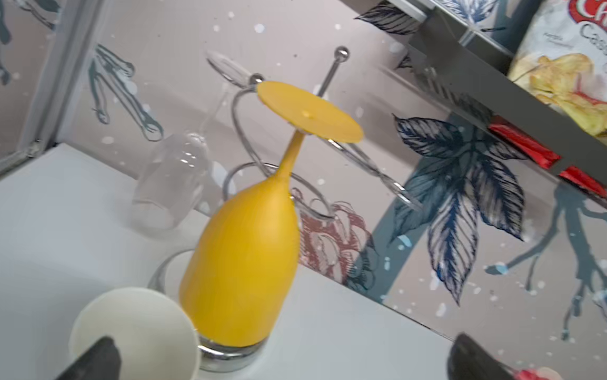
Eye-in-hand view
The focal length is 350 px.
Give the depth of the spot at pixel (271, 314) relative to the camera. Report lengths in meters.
around 0.275 m
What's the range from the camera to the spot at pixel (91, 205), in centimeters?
around 44.1 cm
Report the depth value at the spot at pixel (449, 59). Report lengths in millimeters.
around 377 mm
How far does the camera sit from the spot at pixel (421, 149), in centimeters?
around 60.3 cm
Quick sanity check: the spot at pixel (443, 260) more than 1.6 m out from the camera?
no
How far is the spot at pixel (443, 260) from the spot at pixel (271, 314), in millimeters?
around 503 mm
